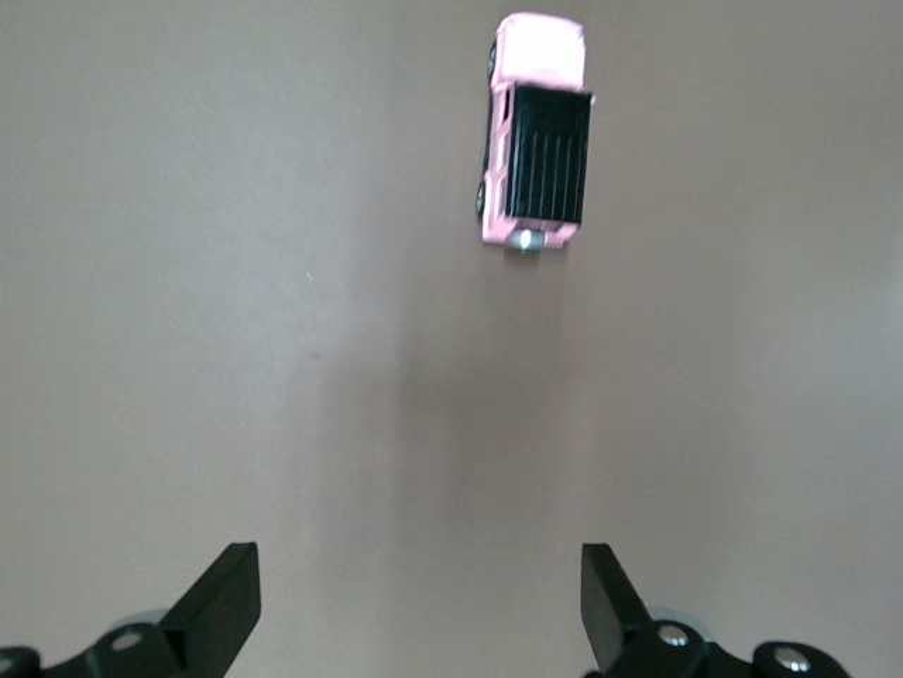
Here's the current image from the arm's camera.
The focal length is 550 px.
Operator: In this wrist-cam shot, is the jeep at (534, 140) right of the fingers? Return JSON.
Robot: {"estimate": true}
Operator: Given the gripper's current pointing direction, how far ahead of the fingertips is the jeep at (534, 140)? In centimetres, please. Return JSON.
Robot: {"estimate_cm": 13.3}
